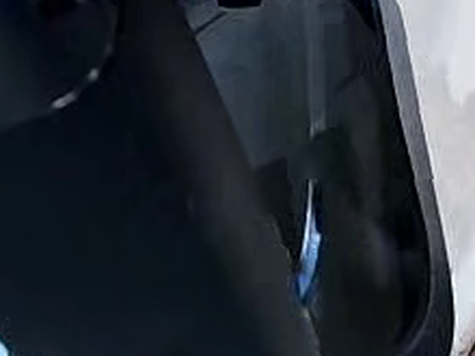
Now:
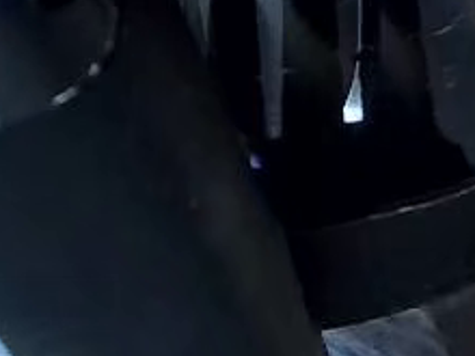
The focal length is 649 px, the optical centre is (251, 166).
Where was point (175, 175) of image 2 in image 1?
on the gripper
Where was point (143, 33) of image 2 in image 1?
on the gripper
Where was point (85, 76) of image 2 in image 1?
on the gripper
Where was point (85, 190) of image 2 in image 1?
on the gripper
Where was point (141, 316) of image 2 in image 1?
on the gripper
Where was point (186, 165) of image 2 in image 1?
on the gripper
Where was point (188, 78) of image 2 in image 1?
on the gripper
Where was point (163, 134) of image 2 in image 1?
on the gripper
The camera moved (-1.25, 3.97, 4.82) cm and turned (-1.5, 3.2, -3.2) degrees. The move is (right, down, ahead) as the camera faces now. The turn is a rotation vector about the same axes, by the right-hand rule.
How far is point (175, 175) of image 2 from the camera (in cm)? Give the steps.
Match in image 1: it moves with the camera, so can't triangulate
Estimated depth ~ 6.9 cm
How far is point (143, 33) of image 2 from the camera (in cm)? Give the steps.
Match in image 1: it moves with the camera, so can't triangulate
Estimated depth ~ 6.1 cm
